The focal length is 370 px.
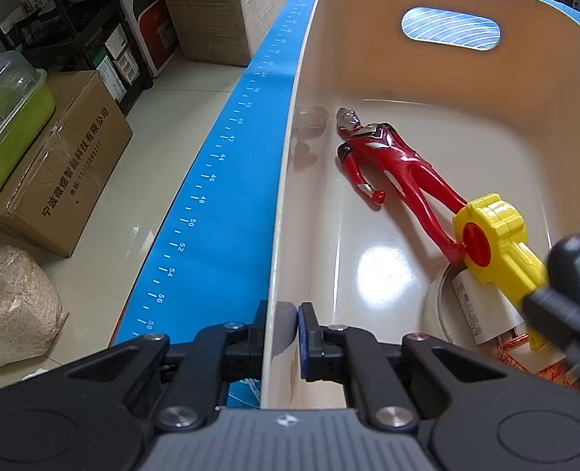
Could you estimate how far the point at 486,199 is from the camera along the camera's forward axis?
0.586 feet

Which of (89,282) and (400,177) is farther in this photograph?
(89,282)

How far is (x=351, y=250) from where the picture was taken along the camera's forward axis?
235mm

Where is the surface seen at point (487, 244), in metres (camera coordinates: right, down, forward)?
(0.102, 0.005, 0.172)

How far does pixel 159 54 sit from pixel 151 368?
1.112 m

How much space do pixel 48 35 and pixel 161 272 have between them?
0.863 metres

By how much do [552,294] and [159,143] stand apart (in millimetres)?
918

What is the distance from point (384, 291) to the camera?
221mm

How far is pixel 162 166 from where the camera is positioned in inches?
33.23

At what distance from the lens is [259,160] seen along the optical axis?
276 mm

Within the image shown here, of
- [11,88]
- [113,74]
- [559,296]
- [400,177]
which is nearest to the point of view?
[559,296]

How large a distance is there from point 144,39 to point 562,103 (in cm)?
101.7

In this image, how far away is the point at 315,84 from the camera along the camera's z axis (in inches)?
7.37

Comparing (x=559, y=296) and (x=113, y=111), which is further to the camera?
(x=113, y=111)

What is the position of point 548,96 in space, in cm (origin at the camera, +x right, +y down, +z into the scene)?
(20.8, -10.9, 22.5)

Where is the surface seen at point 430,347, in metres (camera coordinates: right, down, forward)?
(0.034, 0.027, 0.082)

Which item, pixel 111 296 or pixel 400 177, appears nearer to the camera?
pixel 400 177

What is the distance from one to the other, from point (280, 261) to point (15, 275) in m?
0.743

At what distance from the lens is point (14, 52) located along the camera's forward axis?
1.705 feet

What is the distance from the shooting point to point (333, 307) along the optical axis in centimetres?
21.8

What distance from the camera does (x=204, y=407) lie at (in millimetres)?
62

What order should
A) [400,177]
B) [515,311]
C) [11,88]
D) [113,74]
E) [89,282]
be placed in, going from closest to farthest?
[515,311]
[400,177]
[11,88]
[89,282]
[113,74]

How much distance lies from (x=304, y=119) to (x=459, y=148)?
0.555 ft
